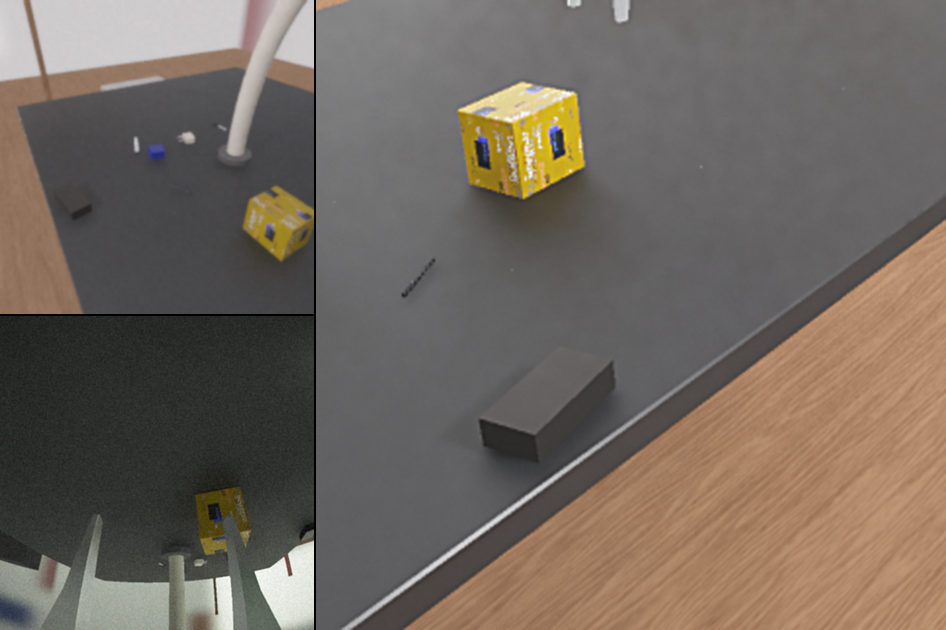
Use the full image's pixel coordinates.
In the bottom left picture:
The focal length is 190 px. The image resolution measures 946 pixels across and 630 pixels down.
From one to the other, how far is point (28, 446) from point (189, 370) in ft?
0.777

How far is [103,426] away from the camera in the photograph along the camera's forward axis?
0.205m

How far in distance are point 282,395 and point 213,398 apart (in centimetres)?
8.2

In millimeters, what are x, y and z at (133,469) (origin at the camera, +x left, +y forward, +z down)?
(33, 261, -5)

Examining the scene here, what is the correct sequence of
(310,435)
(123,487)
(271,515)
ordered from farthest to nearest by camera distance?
(271,515), (123,487), (310,435)

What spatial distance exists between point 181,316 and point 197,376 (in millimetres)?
60

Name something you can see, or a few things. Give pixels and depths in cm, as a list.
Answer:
- block [308,531]: 42.3 cm
- plug [199,562]: 60.4 cm
- box [215,515]: 26.8 cm

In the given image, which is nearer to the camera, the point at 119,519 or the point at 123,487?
the point at 123,487

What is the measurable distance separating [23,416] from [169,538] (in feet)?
1.354

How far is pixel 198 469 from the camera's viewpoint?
258 mm

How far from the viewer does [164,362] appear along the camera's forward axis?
0.150 metres

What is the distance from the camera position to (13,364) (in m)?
0.136

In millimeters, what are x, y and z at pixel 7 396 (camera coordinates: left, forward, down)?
(184, 164, -94)

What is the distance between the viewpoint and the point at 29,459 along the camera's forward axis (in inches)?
9.75

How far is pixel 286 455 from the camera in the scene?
0.753 ft

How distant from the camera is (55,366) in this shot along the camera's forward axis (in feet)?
0.484

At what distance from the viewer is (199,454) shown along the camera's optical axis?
0.776 feet

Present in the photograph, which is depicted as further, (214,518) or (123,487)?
(123,487)
